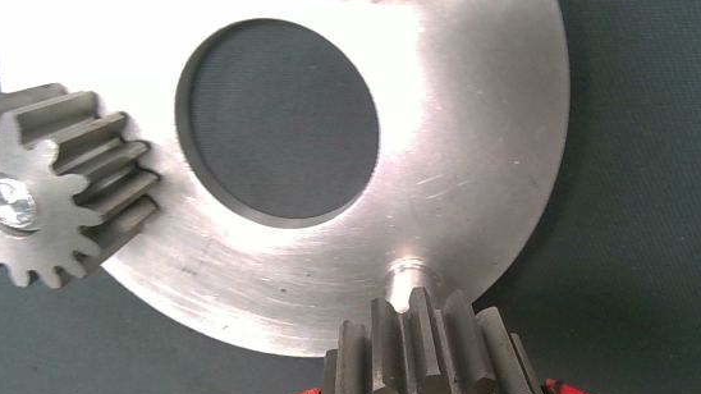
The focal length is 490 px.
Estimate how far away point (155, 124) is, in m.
0.119
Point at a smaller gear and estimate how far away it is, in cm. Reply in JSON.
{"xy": [62, 186], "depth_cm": 9.9}
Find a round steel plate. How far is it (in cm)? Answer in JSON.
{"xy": [457, 51], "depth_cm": 10.8}
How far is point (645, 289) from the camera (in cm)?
14.3
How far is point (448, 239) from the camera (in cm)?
13.0
